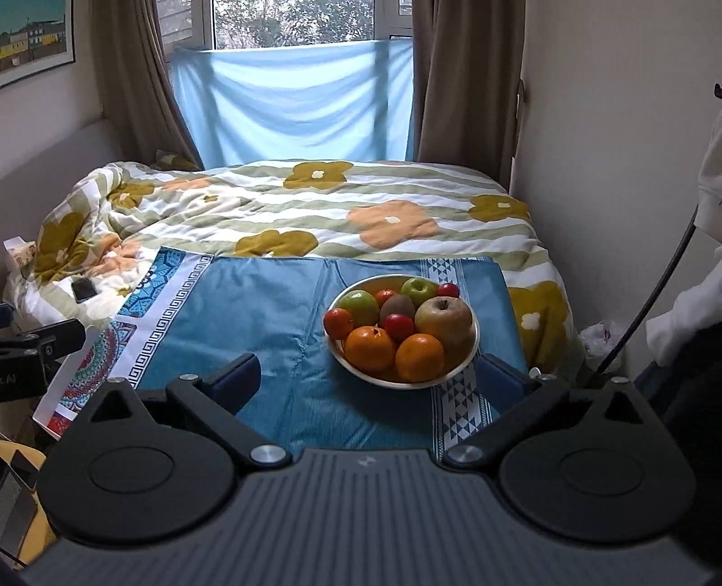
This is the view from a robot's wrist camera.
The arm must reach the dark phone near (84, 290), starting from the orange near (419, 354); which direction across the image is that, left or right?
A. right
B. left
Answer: B
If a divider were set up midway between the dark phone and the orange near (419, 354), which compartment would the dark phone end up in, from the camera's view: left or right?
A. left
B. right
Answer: A
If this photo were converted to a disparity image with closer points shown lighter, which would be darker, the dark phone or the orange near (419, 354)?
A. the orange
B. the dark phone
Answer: B
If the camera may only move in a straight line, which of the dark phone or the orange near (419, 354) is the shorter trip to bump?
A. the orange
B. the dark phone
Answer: A
